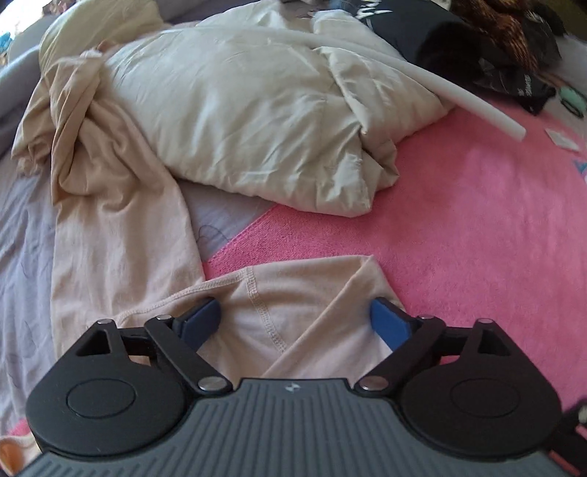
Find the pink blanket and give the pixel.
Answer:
(459, 220)

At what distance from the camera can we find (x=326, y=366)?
124 millimetres

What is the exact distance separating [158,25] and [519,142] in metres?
0.534

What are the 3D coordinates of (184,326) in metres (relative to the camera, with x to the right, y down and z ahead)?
(-0.045, 0.036, 0.102)

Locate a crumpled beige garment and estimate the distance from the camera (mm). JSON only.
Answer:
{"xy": [84, 147], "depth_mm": 173}

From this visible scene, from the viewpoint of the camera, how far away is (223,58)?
6.97 inches

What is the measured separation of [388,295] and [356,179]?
0.222 ft

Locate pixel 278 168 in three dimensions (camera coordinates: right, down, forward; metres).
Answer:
(-0.009, -0.041, 0.154)

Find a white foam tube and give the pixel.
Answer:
[451, 95]

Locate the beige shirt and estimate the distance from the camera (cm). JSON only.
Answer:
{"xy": [294, 294], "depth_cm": 14.1}

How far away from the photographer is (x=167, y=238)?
161 mm

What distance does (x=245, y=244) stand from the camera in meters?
0.164

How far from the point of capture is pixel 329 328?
131 mm

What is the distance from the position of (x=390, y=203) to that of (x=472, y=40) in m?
0.240

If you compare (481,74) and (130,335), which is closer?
(130,335)

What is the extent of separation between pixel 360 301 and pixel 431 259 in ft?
0.190

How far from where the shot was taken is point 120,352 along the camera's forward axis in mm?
68

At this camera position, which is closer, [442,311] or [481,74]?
[442,311]

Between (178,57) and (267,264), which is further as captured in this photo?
(178,57)

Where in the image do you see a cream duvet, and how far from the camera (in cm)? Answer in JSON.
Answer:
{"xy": [250, 110], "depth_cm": 15.9}

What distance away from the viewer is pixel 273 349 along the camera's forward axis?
0.433 feet

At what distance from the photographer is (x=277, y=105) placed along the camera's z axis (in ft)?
0.523
